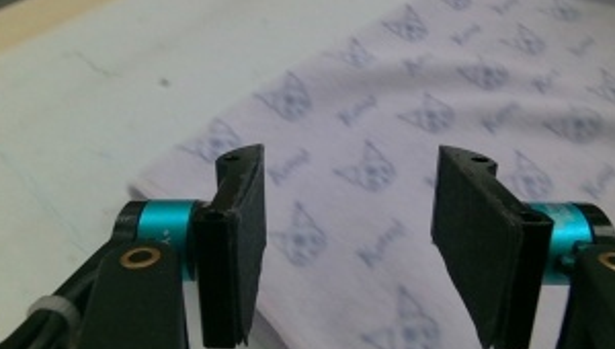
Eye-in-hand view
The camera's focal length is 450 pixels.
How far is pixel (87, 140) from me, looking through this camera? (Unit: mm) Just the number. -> 238
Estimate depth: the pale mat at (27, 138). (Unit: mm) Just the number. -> 238
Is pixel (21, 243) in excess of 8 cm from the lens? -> Yes.
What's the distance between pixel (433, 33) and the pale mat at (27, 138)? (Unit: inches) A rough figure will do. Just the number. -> 10
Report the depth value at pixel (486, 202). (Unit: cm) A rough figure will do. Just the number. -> 8
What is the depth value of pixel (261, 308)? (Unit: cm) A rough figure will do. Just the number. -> 19
